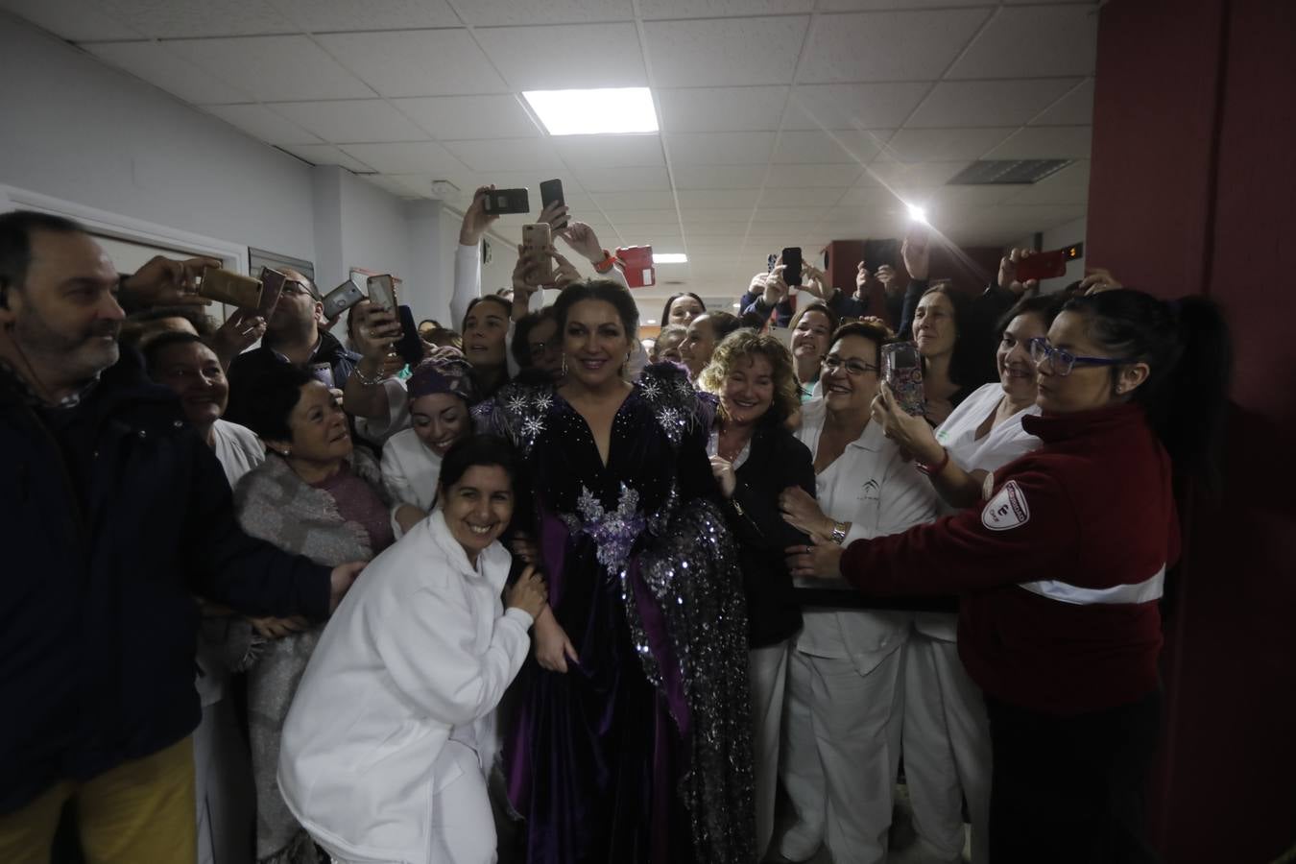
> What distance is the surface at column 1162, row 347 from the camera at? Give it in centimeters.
128.0 centimeters
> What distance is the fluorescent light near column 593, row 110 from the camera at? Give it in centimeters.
328.9 centimeters
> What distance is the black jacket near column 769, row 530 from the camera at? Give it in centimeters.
158.7 centimeters
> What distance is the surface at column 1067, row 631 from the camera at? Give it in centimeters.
128.4 centimeters
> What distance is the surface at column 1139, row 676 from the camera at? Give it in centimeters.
129.2 centimeters
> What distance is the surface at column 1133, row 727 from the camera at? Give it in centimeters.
129.1 centimeters
